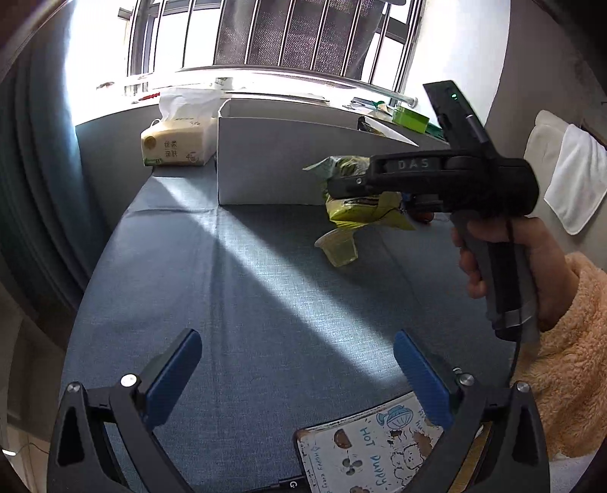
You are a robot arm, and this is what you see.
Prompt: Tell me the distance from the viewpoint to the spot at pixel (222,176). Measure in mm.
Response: Its depth is about 263 mm.

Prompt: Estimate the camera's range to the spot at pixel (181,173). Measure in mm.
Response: Depth: 347 mm.

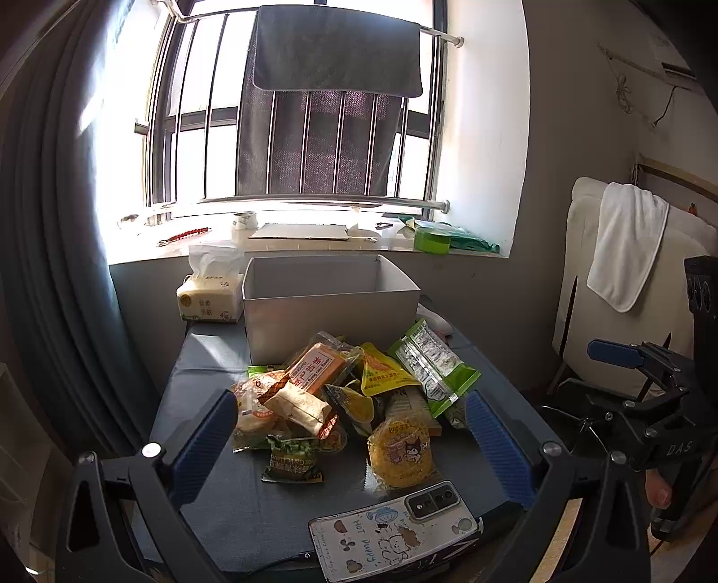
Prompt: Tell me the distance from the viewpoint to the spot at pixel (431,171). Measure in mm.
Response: Its depth is about 1085 mm.

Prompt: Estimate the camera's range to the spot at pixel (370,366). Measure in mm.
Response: Depth: 344 mm.

